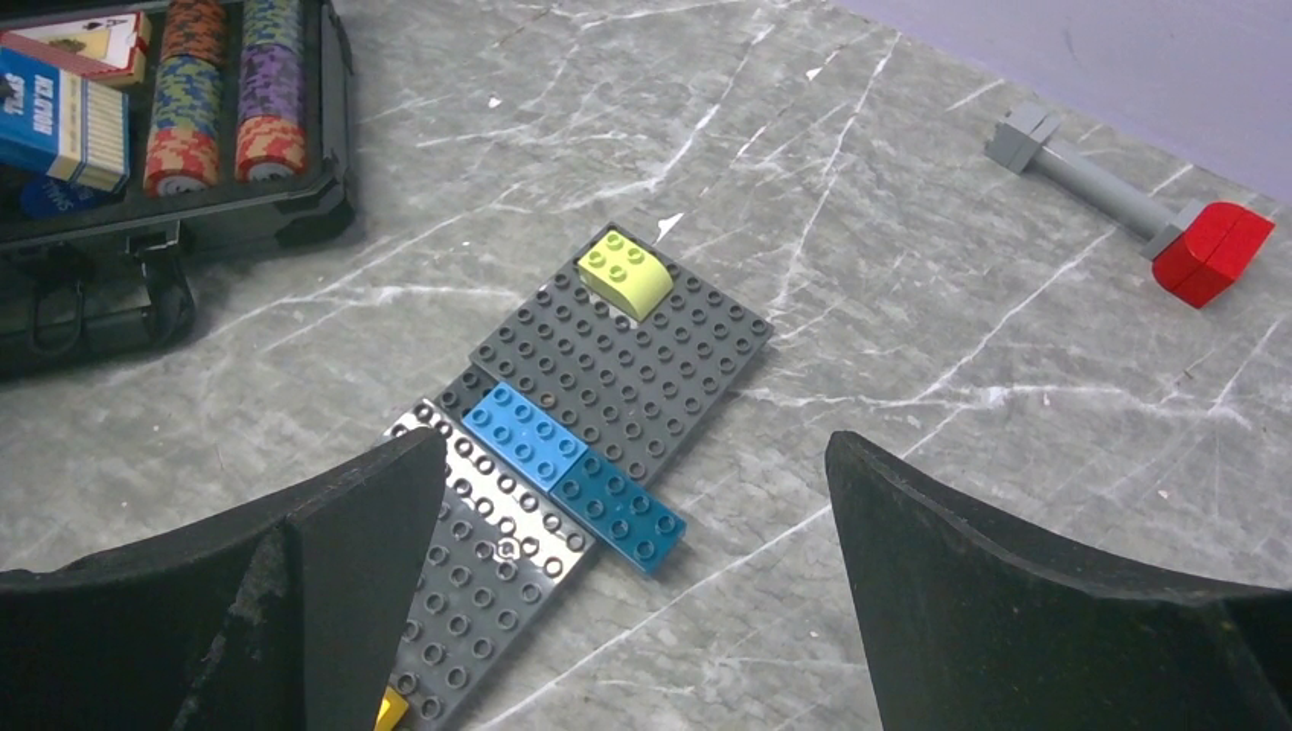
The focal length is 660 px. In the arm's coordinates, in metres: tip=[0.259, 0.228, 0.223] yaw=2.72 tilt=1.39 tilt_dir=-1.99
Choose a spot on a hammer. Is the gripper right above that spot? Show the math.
Hammer: at (1204, 239)
Spot straight below the gripper: (648, 607)
Gap right in the image ≈ 0.349 m
Gap up in the image ≈ 0.216 m
Image right, in the arm's axes = (cos(yaw), sin(yaw)) = (cos(2.72), sin(2.72)) = (-0.912, 0.409)
Image up, in the arm's axes = (-sin(yaw), cos(yaw)) = (-0.409, -0.912)
Move = gap right × image right + gap up × image up = 0.349 × (-0.912, 0.409) + 0.216 × (-0.409, -0.912) = (-0.407, -0.054) m
New position = tip + move = (0.259, 0.228) + (-0.407, -0.054) = (-0.148, 0.174) m
Length of the move = √((-0.407)² + (-0.054)²) = 0.411 m
Lined up (within 0.02 m)? 0.411 ≥ 0.02, so no
